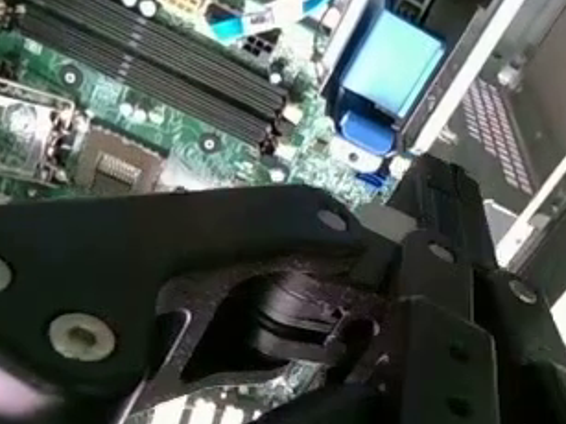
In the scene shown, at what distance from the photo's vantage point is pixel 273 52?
365mm

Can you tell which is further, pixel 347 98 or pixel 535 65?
pixel 535 65

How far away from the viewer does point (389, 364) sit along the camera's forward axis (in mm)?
90

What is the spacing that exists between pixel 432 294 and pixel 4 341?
6.2cm

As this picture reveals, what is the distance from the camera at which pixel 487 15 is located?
8.35 inches

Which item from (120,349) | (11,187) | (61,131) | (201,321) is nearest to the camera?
(120,349)

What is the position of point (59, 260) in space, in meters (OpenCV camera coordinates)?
(-0.024, 0.005, 0.083)

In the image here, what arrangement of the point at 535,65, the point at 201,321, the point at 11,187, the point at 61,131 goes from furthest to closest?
the point at 11,187 > the point at 61,131 > the point at 535,65 > the point at 201,321

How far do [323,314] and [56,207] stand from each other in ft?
0.142

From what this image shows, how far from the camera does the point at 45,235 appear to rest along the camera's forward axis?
3.37 inches

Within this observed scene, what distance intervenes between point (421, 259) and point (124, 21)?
0.919 feet

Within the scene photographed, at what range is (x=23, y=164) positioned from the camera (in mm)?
413

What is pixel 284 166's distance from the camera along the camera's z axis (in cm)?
39.7

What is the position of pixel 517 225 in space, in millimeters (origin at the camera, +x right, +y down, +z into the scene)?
(76, 4, 229)

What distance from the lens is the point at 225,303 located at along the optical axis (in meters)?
0.112

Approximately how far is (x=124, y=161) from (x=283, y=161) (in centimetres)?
8.5

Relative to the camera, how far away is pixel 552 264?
226 mm

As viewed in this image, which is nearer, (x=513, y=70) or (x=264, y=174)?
(x=513, y=70)

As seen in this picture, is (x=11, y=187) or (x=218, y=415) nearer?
(x=11, y=187)

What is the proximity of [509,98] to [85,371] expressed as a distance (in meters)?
0.311

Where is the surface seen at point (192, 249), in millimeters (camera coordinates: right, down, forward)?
(-11, 5, 95)

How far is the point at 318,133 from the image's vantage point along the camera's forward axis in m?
0.385
